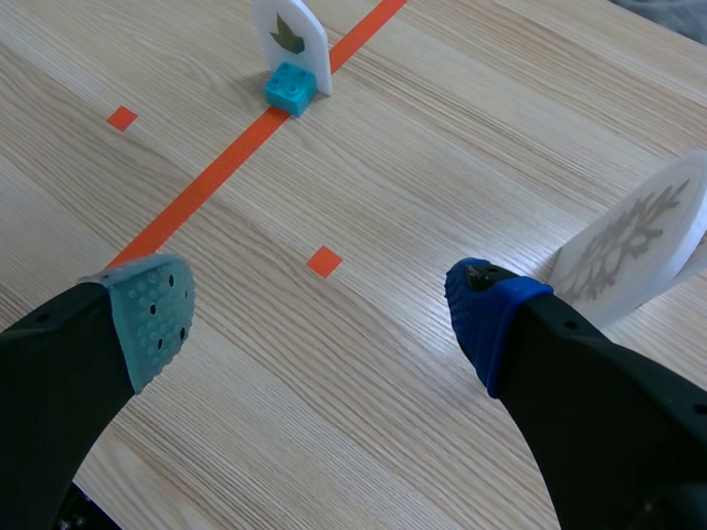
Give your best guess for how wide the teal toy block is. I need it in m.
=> 0.037 m or so.
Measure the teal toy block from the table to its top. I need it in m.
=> It stands 0.022 m high.
